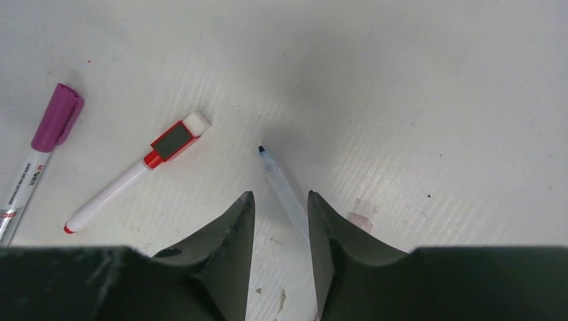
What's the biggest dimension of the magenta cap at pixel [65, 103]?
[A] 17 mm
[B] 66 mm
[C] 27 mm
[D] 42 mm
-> D
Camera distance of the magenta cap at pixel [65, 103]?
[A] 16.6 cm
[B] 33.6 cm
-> A
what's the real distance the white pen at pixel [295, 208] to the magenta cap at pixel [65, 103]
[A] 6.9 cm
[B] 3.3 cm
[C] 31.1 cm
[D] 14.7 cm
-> D
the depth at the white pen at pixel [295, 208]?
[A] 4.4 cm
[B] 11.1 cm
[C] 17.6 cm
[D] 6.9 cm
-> C
